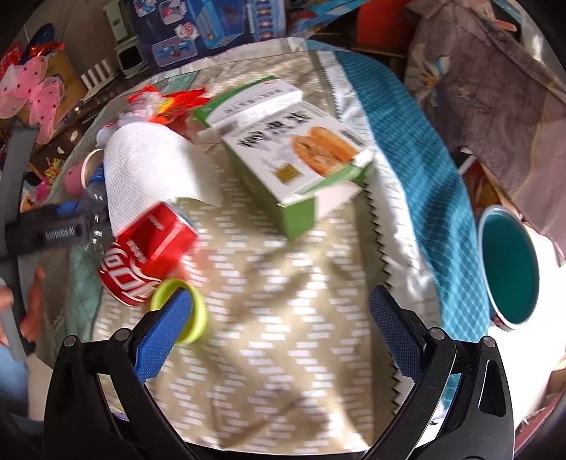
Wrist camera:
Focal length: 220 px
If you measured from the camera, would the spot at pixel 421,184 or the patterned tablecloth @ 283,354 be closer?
The nearer one is the patterned tablecloth @ 283,354.
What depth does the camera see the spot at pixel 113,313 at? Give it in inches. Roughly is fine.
About 6 in.
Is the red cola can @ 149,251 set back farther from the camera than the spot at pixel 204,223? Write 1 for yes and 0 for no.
0
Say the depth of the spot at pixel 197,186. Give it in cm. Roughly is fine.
Maybe 18 cm.
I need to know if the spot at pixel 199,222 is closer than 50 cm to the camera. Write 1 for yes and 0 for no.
1
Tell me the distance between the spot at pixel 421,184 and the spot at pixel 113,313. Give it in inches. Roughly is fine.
roughly 15 in
